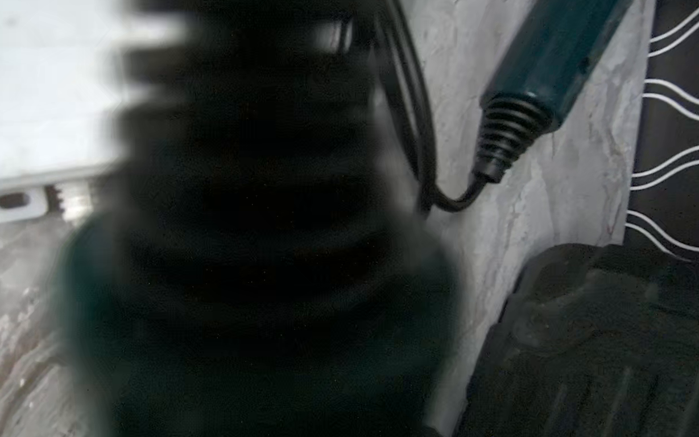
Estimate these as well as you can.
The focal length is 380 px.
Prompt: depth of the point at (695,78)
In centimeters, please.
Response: 28.7 centimeters

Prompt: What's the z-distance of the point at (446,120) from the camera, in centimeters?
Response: 18.0 centimeters

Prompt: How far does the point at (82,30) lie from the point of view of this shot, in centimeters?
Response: 7.5 centimeters

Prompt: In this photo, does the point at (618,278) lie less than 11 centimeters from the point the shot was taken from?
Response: No

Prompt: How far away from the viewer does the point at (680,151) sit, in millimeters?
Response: 289 millimeters

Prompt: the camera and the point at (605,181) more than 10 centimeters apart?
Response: Yes

